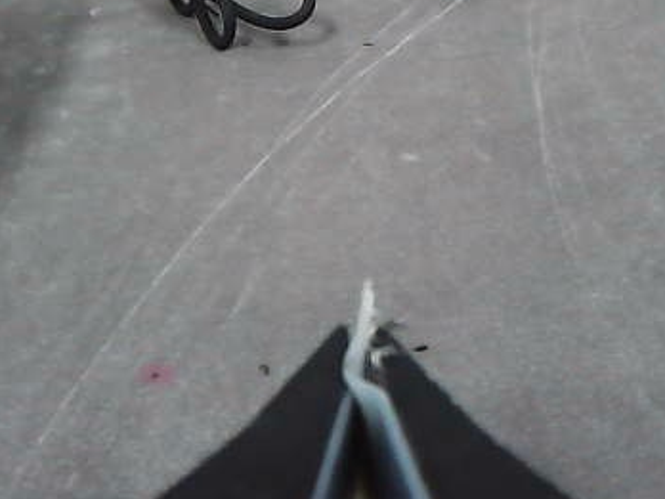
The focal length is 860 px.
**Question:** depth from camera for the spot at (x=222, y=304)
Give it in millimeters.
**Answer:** 315 mm.

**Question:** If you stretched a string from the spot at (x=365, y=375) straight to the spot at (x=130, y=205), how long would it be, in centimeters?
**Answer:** 27.3 cm.

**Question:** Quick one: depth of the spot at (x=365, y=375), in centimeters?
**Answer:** 11.2 cm.

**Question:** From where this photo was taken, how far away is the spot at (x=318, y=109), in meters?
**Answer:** 0.418 m.

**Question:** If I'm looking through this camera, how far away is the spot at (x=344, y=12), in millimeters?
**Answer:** 509 mm.

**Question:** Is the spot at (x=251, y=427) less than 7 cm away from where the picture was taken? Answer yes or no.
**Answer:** No.

